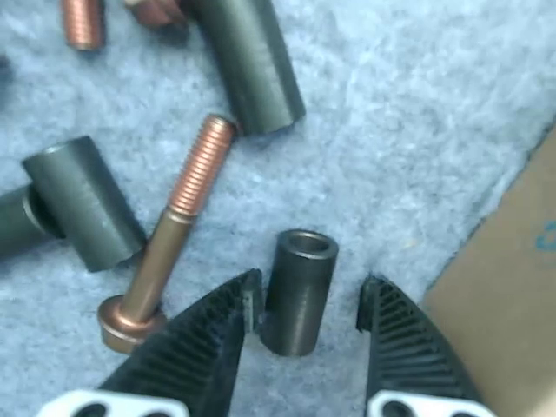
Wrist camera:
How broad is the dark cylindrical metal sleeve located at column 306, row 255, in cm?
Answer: approx. 1.7 cm
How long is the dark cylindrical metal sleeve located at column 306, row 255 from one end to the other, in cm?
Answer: approx. 3.7 cm
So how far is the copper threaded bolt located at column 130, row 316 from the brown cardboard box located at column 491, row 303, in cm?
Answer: approx. 9.9 cm
